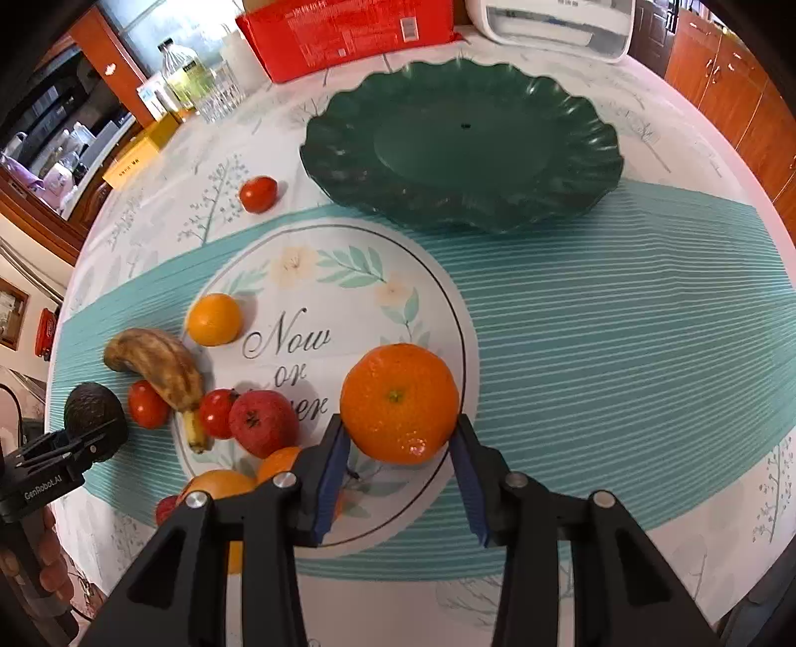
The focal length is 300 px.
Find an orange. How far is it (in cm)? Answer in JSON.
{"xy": [399, 398], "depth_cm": 10.3}
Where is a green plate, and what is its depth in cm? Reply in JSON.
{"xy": [485, 147], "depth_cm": 17.7}
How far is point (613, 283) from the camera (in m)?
0.14
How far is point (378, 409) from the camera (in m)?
0.10
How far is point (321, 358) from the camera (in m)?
0.15
